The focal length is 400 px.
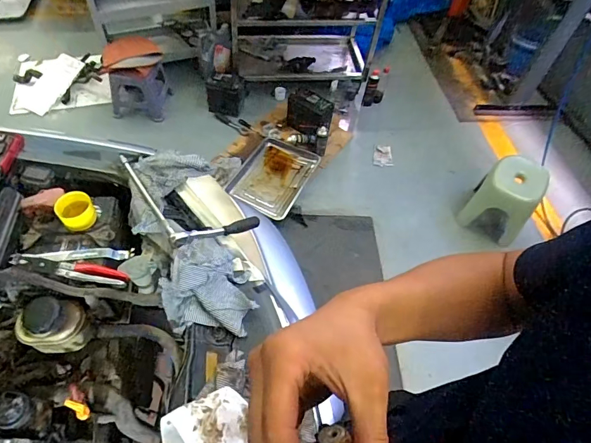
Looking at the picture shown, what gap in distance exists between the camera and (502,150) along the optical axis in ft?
6.868

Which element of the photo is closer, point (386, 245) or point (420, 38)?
point (386, 245)

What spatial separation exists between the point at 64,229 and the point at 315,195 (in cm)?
126.7

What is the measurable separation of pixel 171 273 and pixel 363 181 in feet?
4.560

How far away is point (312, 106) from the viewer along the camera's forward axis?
2.066 meters

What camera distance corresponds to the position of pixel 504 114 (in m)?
2.185

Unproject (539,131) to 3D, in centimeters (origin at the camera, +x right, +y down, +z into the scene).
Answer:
(121.2, -45.2, 210.4)

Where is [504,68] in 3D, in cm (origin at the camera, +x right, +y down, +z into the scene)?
(108.7, -80.2, 218.6)

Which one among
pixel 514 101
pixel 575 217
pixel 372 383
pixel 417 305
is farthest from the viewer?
pixel 514 101

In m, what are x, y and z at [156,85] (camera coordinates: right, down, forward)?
(-0.770, -0.753, 2.134)

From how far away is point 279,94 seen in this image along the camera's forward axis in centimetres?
223.6

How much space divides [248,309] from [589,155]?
179.4cm

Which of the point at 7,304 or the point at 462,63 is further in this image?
the point at 462,63

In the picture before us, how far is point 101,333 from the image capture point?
2.442 feet

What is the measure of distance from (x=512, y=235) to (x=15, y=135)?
1.951 metres

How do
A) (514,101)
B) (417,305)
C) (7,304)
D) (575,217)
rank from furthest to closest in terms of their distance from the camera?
(514,101) → (575,217) → (7,304) → (417,305)

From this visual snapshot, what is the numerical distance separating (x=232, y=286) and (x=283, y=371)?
54.5cm

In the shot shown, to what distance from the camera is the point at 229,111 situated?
7.671ft

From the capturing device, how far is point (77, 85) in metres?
2.281

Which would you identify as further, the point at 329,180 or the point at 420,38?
the point at 420,38

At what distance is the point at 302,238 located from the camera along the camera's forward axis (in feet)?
5.844

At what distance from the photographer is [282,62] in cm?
234.8

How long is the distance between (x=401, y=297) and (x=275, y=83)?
2.003 m
